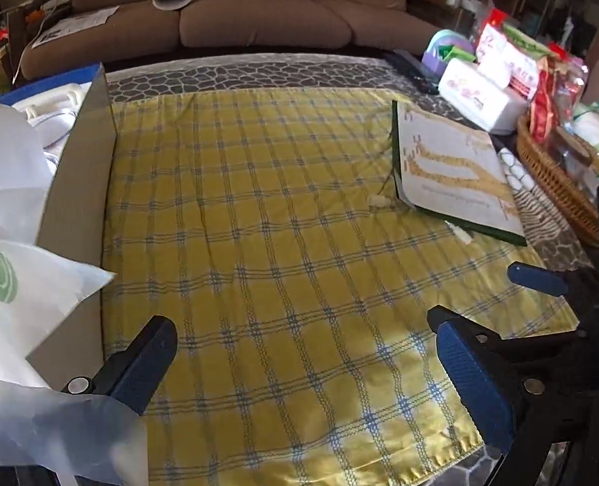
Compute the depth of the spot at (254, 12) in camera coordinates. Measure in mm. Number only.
859

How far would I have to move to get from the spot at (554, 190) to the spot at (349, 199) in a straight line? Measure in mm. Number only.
349

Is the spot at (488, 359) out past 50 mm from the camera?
yep

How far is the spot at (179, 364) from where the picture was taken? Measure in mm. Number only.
197

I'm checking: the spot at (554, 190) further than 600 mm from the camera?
nope

